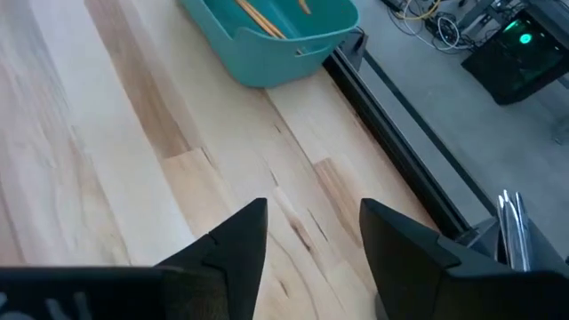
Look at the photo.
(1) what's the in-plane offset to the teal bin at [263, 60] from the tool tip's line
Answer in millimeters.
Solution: left: 35 and up: 48
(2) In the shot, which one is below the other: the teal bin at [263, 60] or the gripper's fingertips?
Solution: the gripper's fingertips
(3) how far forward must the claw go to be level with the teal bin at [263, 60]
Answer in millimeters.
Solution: 186
